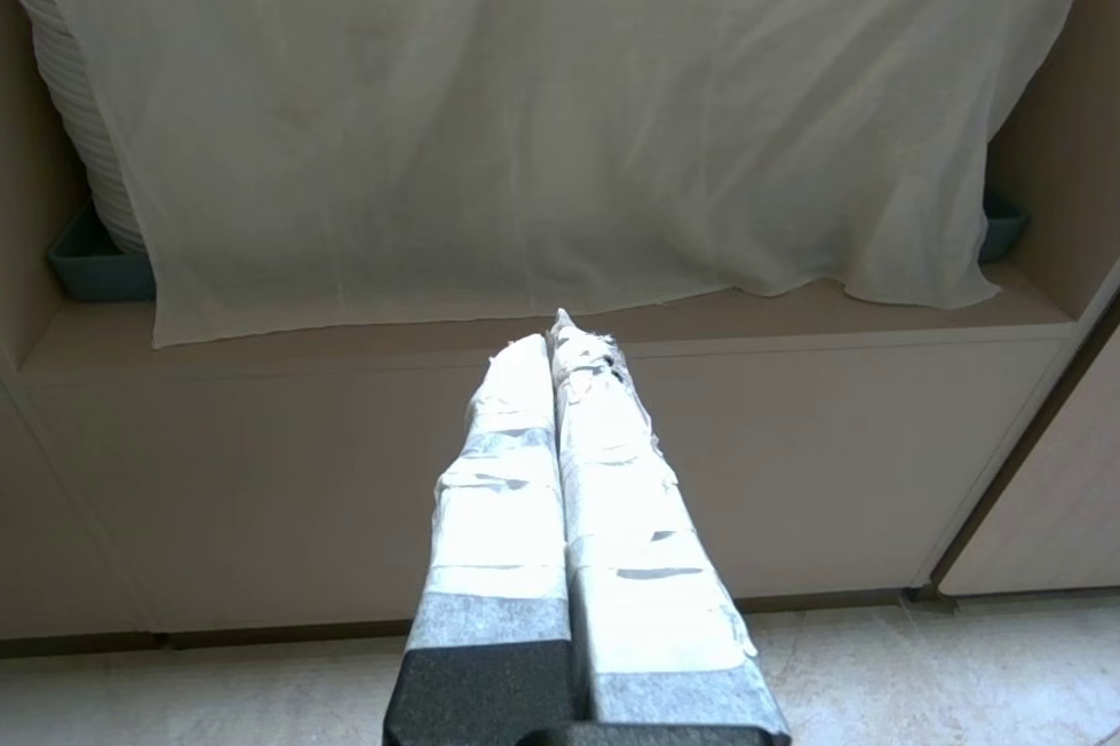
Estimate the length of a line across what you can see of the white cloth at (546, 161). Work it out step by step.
Real size ≈ 60.8 cm
Edges: (120, 161), (983, 161)
Apparent size = 983 − 120 = 863 px
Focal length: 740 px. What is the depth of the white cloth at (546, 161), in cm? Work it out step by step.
Depth = focal length × real size ÷ apparent size = 740 × 60.8 ÷ 863 = 52.1 cm
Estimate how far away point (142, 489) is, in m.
0.607
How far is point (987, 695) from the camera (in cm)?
71.4
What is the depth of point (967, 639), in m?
0.756
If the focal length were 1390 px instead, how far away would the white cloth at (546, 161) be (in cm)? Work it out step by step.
Depth = focal length × real size ÷ apparent size = 1390 × 60.8 ÷ 863 = 97.9 cm
